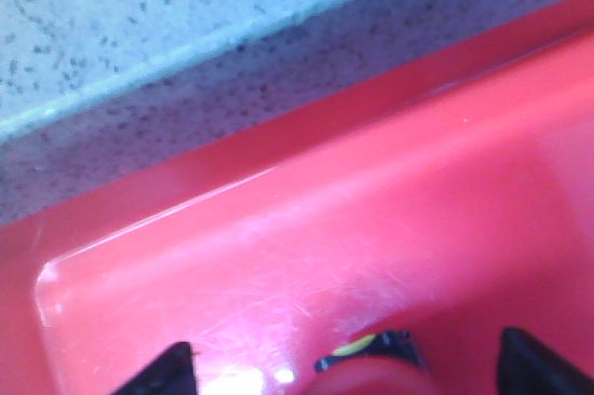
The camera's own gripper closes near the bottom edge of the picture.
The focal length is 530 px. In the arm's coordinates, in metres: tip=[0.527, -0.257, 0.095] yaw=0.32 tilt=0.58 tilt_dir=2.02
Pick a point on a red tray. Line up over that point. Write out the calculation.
Red tray: at (516, 194)
Going straight down, the gripper lands at: (355, 377)
Error right in the picture: about 0.052 m
Error up in the picture: about 0.056 m
Picture right, in the arm's axes = (cos(yaw), sin(yaw)) = (cos(0.32), sin(0.32)) = (0.949, 0.315)
Picture up, in the arm's axes = (-sin(yaw), cos(yaw)) = (-0.315, 0.949)
Move = error right * picture right + error up * picture up = 0.052 * (0.949, 0.315) + 0.056 * (-0.315, 0.949) = (0.032, 0.070) m
Target = tip + move = (0.527, -0.257) + (0.032, 0.070) = (0.559, -0.187) m
Length of the move = sqrt(0.032^2 + 0.070^2) = 0.077 m
Lined up already (within 0.02 m)? 0.077 >= 0.02, so no
